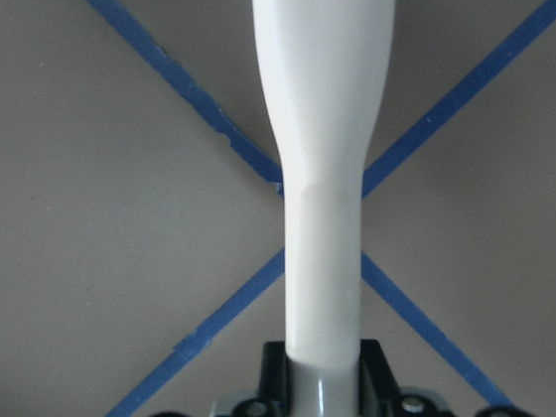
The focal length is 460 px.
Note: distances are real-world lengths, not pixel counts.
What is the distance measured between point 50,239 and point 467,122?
0.208 m

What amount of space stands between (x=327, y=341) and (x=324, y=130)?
0.062 meters

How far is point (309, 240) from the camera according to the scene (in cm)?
13.6

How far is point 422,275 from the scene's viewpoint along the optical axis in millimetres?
235

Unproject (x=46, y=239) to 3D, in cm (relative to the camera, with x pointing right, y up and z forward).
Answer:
(-11.2, -1.5, 22.4)

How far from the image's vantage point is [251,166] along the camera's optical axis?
0.218m

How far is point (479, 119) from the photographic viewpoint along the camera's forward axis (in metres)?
0.216

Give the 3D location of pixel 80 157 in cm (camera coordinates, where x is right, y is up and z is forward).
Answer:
(-9.1, 2.4, 21.4)

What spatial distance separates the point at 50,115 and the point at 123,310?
100 mm

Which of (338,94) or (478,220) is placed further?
(478,220)

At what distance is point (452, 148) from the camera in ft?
0.718

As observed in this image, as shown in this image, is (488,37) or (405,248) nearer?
(488,37)

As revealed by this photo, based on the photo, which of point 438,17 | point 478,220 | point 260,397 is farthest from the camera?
point 478,220

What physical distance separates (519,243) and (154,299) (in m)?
0.188

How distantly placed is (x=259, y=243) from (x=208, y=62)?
0.293ft

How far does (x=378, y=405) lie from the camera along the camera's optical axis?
4.71 inches

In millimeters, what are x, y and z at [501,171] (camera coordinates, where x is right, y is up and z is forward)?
(110, 18, 222)

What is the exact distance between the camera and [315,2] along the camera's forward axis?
12.1 cm

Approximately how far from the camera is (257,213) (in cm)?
22.5

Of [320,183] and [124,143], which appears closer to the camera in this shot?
[320,183]

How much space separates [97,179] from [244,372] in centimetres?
12.5

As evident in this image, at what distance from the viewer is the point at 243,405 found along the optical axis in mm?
116

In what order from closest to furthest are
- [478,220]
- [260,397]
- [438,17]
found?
[260,397]
[438,17]
[478,220]
